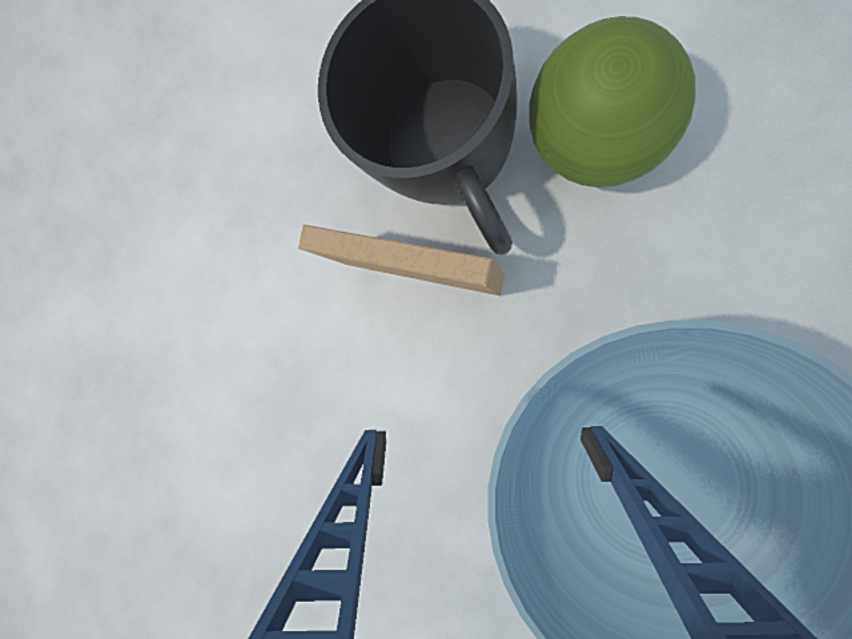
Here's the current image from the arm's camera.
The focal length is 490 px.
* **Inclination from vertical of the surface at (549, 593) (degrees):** 24°
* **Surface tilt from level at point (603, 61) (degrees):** 9°
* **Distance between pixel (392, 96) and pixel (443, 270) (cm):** 11 cm
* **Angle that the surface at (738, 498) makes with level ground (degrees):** 10°
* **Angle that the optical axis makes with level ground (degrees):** 75°
